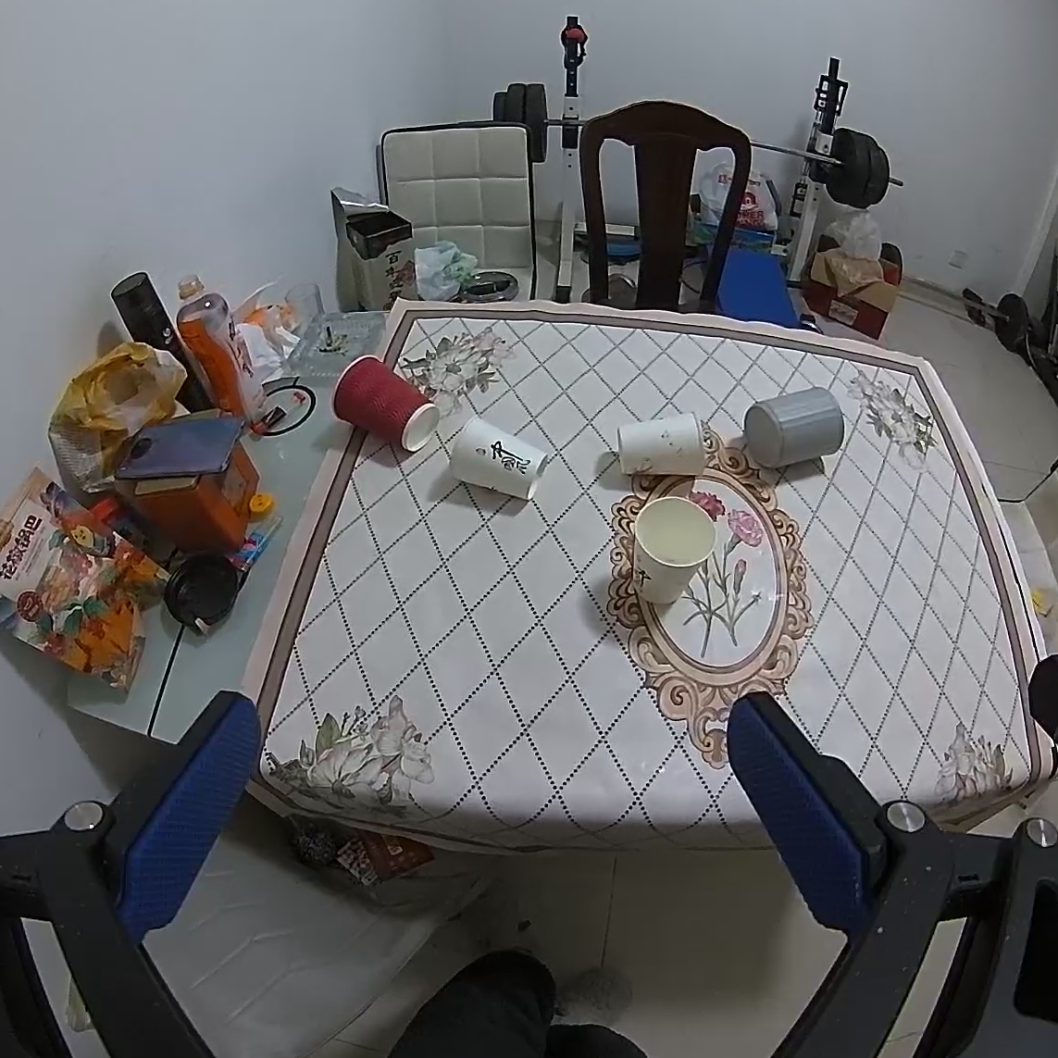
> Which is horizontally closer to the image's right edge, the small white cup at 673,529 or the red ribbed cup at 370,395? Format: JSON
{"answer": "the small white cup"}
> If objects are stored in an array ordered by image column, with index 0 at the left, which gets index 0: the red ribbed cup at 370,395 or the small white cup at 673,529? Format: JSON
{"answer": "the red ribbed cup"}
